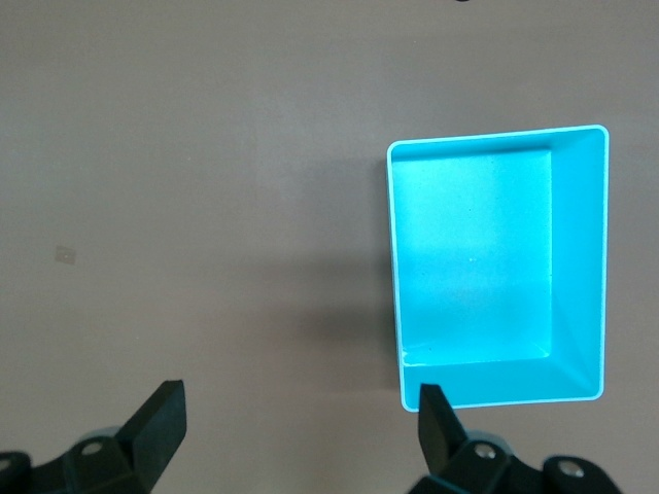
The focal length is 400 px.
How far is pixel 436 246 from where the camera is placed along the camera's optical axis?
1.798ft

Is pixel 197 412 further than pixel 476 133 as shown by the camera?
Yes

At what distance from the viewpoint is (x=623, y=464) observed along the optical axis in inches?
23.10

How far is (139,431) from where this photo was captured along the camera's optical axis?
0.377 feet

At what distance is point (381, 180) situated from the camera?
0.537 m

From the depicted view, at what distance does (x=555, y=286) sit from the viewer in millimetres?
543

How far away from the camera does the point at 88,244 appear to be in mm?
559

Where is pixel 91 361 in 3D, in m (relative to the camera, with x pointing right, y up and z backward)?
(-0.357, -0.168, -0.584)

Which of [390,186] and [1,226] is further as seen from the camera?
[1,226]

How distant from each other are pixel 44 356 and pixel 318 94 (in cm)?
55.0

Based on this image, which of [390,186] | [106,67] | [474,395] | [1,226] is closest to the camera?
[390,186]

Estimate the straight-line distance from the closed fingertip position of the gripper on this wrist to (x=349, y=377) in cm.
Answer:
43.5

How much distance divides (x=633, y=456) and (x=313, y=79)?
2.330 feet

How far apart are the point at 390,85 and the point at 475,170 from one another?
0.158 metres

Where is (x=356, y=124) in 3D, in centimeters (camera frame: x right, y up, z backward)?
(3.3, 16.5, -52.8)

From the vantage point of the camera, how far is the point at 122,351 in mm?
581

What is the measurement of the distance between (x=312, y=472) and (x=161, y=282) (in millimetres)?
364

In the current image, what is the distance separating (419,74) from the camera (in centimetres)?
51.7

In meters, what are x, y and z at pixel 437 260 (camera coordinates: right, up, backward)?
(0.145, -0.017, -0.551)

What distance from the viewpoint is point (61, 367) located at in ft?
1.925

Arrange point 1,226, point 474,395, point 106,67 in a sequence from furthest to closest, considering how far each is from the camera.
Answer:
point 1,226
point 106,67
point 474,395

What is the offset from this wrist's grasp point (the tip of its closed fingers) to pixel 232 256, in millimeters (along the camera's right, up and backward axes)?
(-129, 48, -393)

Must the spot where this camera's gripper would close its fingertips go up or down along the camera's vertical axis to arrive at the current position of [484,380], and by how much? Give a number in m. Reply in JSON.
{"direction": "down", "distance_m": 0.115}

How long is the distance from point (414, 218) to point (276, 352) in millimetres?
273

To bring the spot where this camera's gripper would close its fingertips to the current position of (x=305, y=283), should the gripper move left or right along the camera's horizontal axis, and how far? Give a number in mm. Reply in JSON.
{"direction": "left", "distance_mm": 27}

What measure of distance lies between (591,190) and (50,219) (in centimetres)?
70.5

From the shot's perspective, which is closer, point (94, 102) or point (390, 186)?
point (390, 186)
